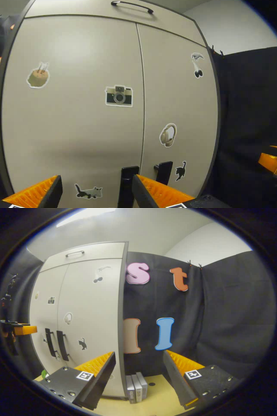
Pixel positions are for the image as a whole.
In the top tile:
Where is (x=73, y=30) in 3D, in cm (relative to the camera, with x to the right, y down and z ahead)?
(-10.6, -15.8, 20.1)

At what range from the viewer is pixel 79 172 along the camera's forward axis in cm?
18.4

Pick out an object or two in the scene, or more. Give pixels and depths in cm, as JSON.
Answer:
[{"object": "black bar handle", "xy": [127, 190], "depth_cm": 20.8}]

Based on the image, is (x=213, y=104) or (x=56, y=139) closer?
(x=56, y=139)

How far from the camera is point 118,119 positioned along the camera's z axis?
220 millimetres

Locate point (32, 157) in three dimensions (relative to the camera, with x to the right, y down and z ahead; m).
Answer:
(-0.159, 0.095, 0.151)

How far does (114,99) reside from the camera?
22.1 cm

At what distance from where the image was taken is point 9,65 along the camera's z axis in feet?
0.47

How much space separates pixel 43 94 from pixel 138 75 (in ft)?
0.54

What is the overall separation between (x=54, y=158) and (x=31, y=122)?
7.6cm

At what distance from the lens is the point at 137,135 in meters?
0.23

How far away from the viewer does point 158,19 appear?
30.3 cm

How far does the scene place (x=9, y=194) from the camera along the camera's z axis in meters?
0.11

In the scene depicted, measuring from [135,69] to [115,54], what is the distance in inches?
1.83

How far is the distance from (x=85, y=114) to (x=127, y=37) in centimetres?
18.9

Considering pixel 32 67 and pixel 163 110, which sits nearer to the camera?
pixel 32 67

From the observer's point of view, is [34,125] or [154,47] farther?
[154,47]

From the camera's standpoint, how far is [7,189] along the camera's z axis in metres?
0.11
